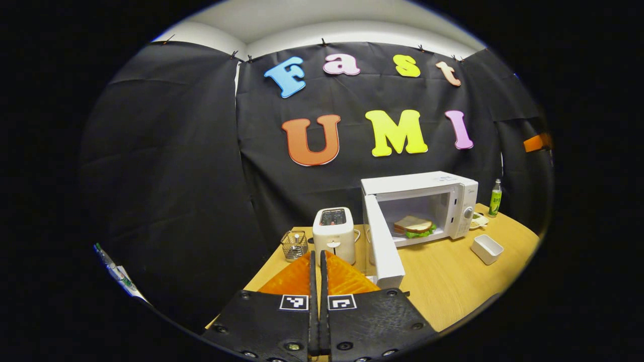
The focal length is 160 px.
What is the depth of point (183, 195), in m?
0.497
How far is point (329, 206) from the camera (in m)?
0.830
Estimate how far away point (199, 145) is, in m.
0.562
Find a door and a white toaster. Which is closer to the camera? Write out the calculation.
Door: at (383, 241), depth ≈ 20.1 cm
White toaster: at (334, 234), depth ≈ 41.0 cm
Comparison: 20.1 < 41.0
Answer: door
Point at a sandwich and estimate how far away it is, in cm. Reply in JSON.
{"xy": [413, 225], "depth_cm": 47.0}
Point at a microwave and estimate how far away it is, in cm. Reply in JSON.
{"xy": [427, 193], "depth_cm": 41.0}
